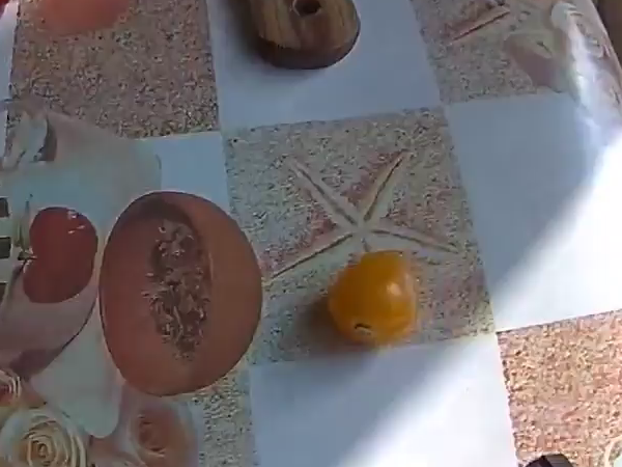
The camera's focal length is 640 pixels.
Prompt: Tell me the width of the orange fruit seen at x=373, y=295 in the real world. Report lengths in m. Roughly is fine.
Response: 0.02 m.

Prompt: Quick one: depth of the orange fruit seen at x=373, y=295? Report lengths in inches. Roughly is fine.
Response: 6 in.

